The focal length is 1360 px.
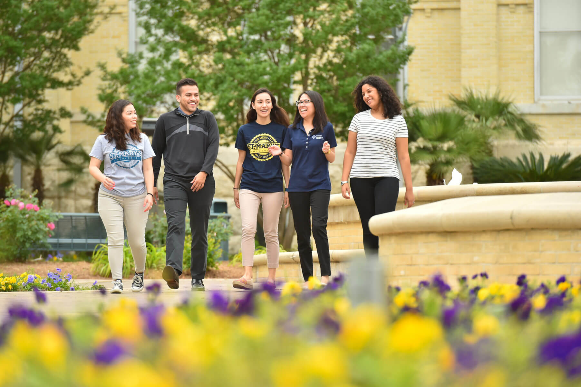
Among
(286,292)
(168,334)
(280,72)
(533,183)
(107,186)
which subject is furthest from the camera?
(280,72)

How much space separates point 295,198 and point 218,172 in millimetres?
22717

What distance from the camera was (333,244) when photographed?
18.1m

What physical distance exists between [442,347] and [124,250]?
1954cm

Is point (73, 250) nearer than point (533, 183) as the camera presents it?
No

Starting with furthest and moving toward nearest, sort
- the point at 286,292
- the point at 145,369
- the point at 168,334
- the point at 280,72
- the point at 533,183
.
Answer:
the point at 280,72
the point at 533,183
the point at 286,292
the point at 168,334
the point at 145,369

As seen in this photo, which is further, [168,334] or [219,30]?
[219,30]

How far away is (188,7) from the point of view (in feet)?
91.2

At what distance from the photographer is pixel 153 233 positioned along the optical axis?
84.6 feet

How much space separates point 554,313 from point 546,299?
84cm

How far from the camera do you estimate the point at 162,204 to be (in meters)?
28.5

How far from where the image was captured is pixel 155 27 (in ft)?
93.3

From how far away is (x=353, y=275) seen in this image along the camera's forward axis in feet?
14.1

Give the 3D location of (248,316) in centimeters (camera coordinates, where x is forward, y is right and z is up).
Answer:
(540, -17, -49)

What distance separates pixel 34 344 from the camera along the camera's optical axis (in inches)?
148

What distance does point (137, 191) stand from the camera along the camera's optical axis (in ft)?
43.4

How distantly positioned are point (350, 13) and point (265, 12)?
3.86 meters

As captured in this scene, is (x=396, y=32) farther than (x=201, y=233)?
Yes

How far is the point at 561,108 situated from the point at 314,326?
29171 millimetres

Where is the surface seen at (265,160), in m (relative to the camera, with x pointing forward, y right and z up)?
(12.96, -0.24, 0.31)

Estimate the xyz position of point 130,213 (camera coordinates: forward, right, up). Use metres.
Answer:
(13.22, -1.55, -0.19)

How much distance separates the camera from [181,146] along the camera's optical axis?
13.2 meters

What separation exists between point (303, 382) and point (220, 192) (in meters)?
31.9
